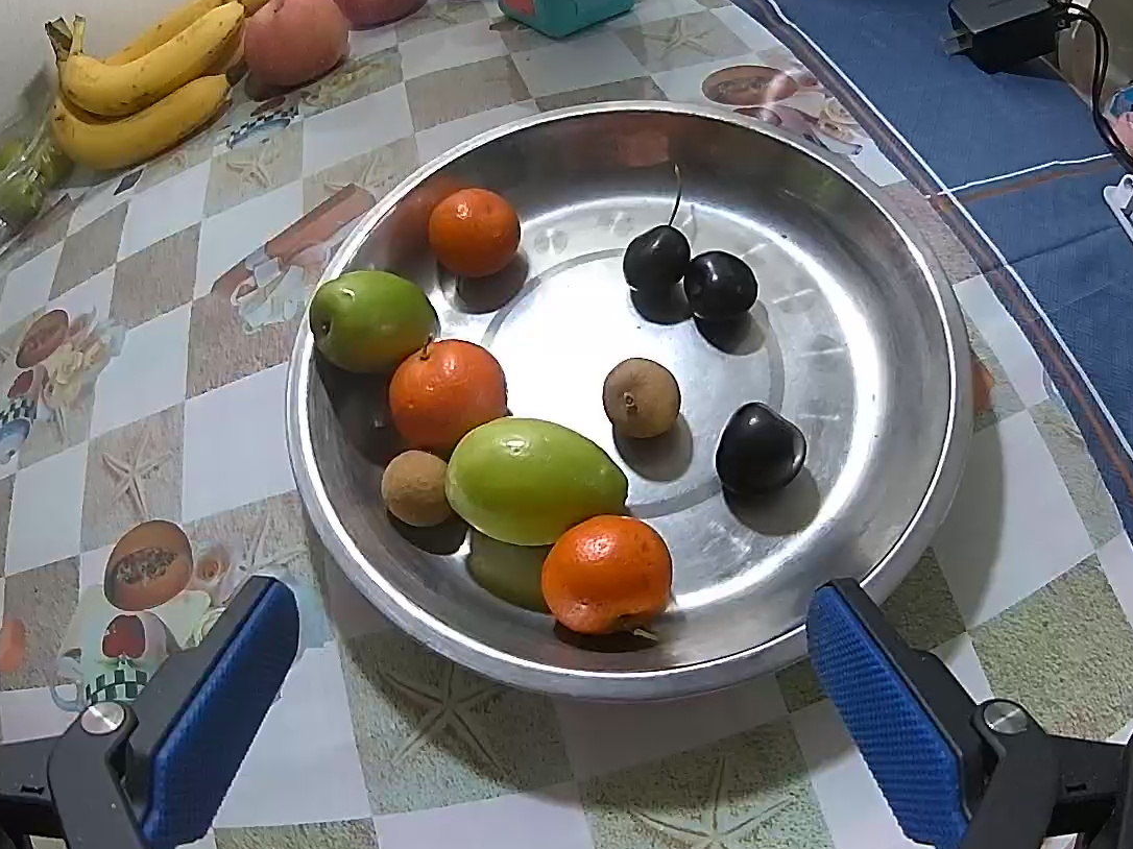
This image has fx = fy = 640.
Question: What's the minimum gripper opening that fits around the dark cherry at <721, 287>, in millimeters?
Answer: ~27 millimetres

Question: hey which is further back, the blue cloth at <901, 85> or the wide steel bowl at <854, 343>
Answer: The blue cloth

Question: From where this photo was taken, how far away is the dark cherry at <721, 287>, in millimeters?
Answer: ~217 millimetres

